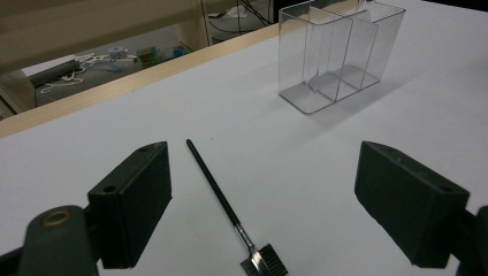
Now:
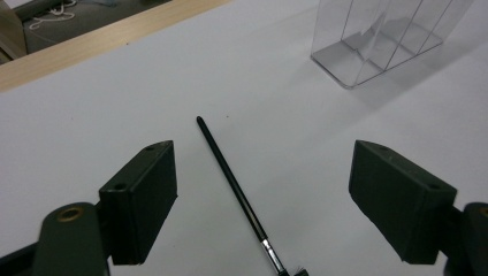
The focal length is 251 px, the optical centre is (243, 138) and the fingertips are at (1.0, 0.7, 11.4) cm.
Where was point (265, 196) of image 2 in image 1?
[240, 193]
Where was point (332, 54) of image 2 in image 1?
[295, 91]
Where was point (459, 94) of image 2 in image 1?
[393, 116]
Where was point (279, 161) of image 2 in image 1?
[252, 168]
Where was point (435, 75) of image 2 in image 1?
[375, 103]
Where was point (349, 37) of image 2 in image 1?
[307, 79]
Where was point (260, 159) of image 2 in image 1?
[237, 168]
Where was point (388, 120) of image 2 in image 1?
[339, 135]
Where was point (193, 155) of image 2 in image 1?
[184, 168]
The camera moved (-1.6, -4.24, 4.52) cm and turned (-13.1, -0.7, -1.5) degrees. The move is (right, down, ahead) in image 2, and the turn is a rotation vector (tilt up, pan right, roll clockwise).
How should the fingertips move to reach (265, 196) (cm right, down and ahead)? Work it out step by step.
Match in image 1: (240, 193)
Lens distortion: small
With the camera's turn undone = (240, 193) rotated by (13.1, 0.7, 1.5) degrees = (242, 135)
Disparity in y = 135 - 196 = -61 px
Pixels from centre = 135 - 138 = -3 px
Depth = (focal length · move down - pixels from centre · move ahead) / disparity = (251 · (-4.24) - (-3) · 4.52) / (-61) = (-1064.24 - (-13.56)) / (-61) = -1050.68 / (-61) = 17.2 cm
Right of the camera = (x - centre x) · depth / focal length = (265 - 243) · 17.2 / 251 = 1.5 cm
Down from the camera = (y - centre y) · depth / focal length = (196 - 138) · 17.2 / 251 = 4.0 cm
From the fingertips = (right, down, depth) - fingertips = (1.5, 4.0, 17.2) - (1.0, 0.7, 11.4) = (0.5, 3.3, 5.8) cm
Between the fingers? no
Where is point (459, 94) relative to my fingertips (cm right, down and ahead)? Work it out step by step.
Match in image 1: (393, 116)
Lens distortion: small
With the camera's turn undone = (393, 116) rotated by (13.1, 0.7, 1.5) degrees = (406, 60)
Disparity in x = 406 - 459 = -53 px
Pixels from centre = 406 - 243 = 163 px
Depth = (focal length · move right - pixels from centre · move ahead) / disparity = (251 · (-1.6) - 163 · 4.52) / (-53) = (-401.6 - 736.76) / (-53) = -1138.36 / (-53) = 21.5 cm
Right of the camera ≈ 18.7 cm
Down from the camera ≈ -3.8 cm
From the fingertips = (right, down, depth) - fingertips = (18.7, -3.8, 21.5) - (1.0, 0.7, 11.4) = (17.7, -4.5, 10.1) cm
Between the fingers? no
